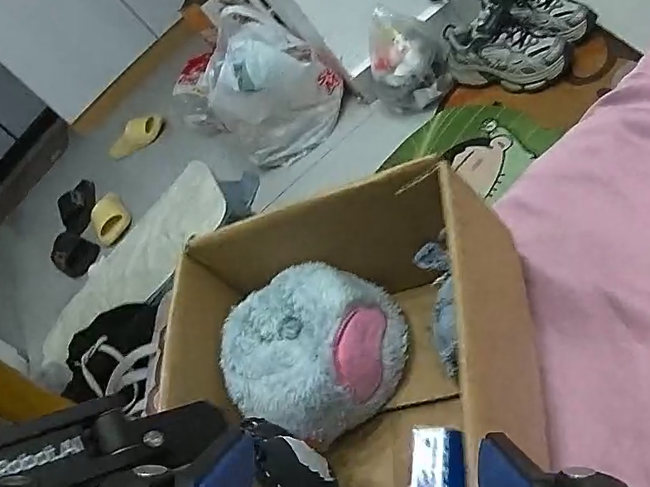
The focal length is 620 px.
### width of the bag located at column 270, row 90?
That'd be about 238 mm.

